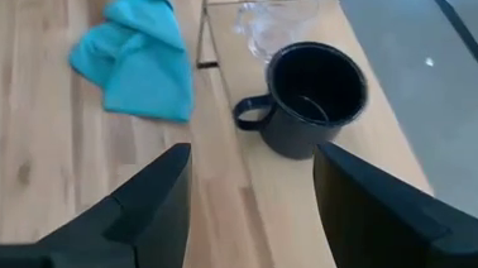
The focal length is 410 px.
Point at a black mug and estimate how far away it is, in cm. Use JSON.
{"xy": [314, 95], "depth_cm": 46.8}
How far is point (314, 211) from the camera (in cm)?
42.8
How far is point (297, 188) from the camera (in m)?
0.44
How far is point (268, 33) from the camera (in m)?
0.56
